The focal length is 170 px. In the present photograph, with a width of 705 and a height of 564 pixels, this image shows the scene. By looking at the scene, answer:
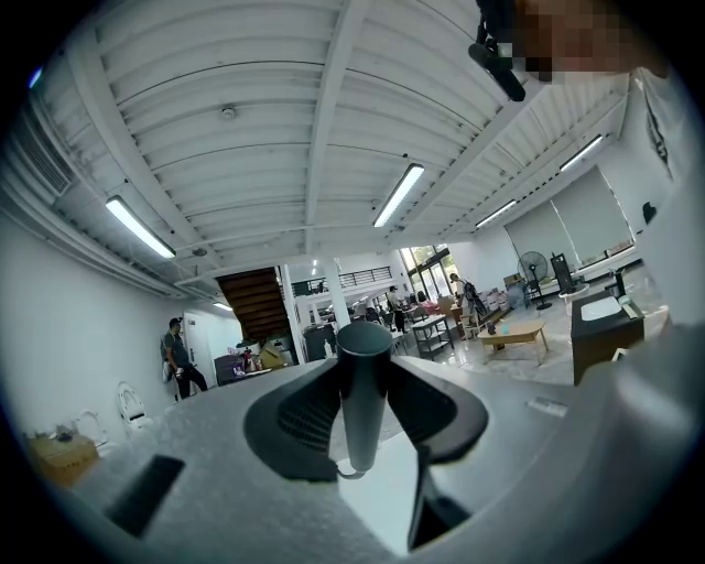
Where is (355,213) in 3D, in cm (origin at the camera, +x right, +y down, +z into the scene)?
(-4.3, -109.7, 261.8)

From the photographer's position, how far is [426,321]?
11.522 feet

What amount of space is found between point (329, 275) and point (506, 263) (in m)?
5.478

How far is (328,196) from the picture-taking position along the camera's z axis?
2073mm

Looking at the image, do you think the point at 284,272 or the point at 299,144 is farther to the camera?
the point at 284,272

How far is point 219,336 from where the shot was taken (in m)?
4.241

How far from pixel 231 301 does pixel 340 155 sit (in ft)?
12.277

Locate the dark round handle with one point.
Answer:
(362, 387)

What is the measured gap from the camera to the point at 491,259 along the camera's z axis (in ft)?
15.411

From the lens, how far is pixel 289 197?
6.129ft

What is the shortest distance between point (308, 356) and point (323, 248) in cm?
212.9

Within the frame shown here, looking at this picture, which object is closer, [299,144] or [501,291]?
[299,144]

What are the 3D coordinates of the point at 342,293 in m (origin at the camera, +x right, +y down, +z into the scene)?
(-0.303, 0.262, 3.157)

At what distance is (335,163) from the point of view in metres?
1.585

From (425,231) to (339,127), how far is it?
11.488ft

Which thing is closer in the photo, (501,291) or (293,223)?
(293,223)

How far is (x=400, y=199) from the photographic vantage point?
203.4 cm

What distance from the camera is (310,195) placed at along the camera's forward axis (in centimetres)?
175.4
